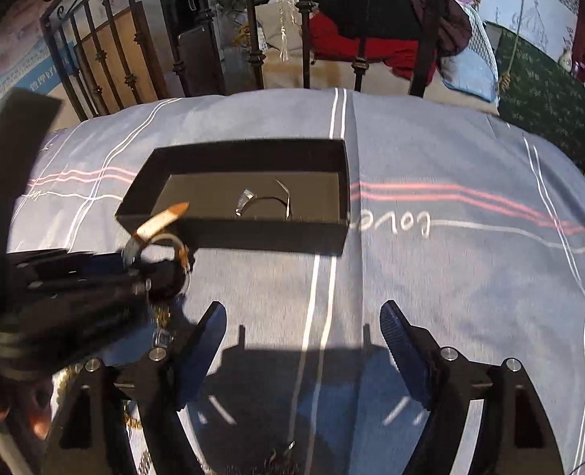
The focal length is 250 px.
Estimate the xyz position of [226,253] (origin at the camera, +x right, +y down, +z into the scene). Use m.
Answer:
(-0.055, 0.014, 0.202)

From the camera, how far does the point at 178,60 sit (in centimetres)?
47.2

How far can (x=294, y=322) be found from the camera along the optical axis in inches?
6.47

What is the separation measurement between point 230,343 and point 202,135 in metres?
0.256

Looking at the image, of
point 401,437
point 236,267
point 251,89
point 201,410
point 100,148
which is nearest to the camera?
point 401,437

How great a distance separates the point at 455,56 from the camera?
2.258 feet

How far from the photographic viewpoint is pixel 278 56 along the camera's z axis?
0.856m

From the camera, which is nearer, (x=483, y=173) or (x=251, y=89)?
(x=483, y=173)

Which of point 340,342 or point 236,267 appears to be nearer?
point 340,342

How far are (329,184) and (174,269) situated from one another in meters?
0.158

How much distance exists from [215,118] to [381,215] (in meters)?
0.255

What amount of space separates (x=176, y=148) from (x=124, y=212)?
0.277ft

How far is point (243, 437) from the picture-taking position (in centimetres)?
11.8

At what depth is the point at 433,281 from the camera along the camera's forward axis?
163 millimetres

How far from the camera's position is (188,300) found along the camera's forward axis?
0.178 metres

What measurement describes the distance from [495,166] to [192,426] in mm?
402

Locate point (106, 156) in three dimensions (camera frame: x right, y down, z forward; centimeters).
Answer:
(-29.2, -12.6, 29.0)

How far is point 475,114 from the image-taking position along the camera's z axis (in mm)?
277

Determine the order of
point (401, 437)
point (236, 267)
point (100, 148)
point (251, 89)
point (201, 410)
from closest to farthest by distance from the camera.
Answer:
point (401, 437), point (201, 410), point (236, 267), point (100, 148), point (251, 89)

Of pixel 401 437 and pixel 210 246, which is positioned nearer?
pixel 401 437

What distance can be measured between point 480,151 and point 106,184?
0.493m

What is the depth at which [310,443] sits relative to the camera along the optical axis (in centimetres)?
11.4

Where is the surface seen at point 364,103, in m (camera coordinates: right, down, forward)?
(0.097, -0.185, 0.296)
